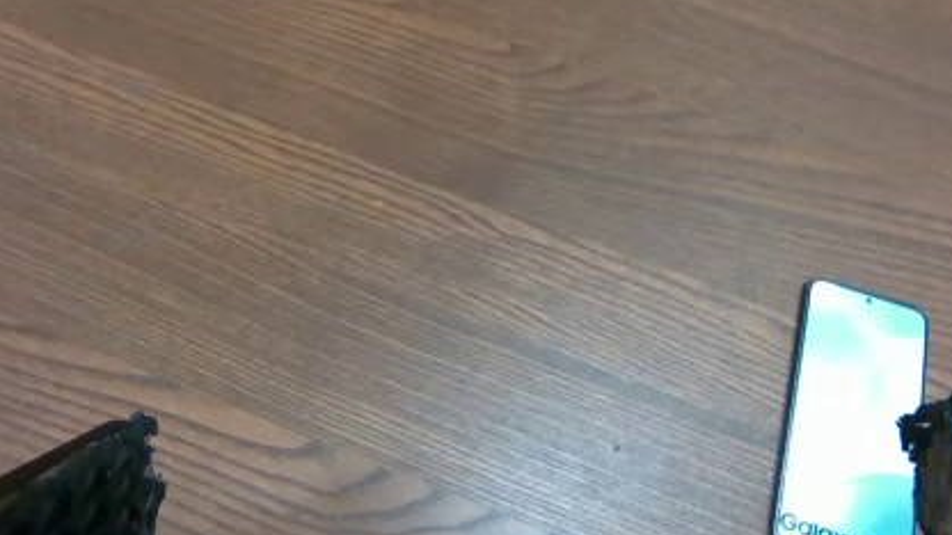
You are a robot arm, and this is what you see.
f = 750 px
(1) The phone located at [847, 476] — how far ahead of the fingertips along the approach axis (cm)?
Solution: 22.8 cm
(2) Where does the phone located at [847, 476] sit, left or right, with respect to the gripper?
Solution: Right
